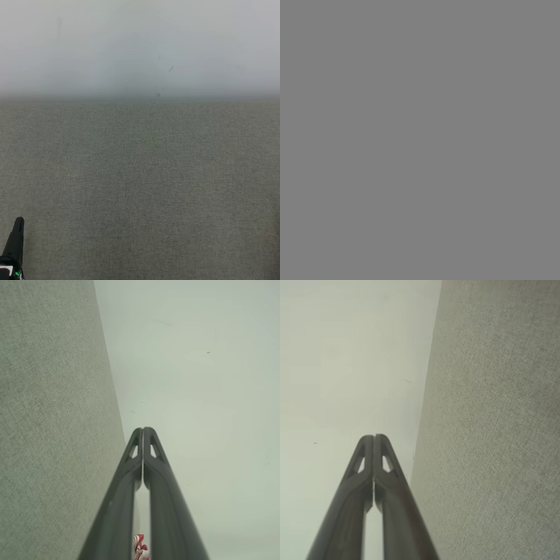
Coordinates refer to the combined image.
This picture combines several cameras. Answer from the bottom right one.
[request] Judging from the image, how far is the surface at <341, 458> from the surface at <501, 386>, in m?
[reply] 0.496 m
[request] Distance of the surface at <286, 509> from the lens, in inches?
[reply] 23.4 in
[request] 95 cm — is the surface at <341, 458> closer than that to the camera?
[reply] yes
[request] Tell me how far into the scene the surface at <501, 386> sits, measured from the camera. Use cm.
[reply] 22.6 cm
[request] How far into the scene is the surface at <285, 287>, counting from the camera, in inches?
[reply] 17.9 in
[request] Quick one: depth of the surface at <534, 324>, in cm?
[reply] 19.3 cm
